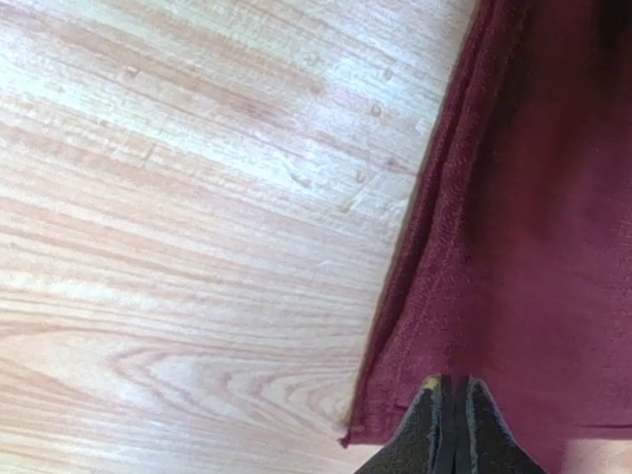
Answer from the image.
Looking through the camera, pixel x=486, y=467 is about 9.3cm away.
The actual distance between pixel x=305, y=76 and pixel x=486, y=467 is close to 11.3cm.
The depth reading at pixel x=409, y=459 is 9.8cm.
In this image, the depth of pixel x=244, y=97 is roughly 18.2cm.
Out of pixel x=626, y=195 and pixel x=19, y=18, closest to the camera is pixel x=19, y=18.
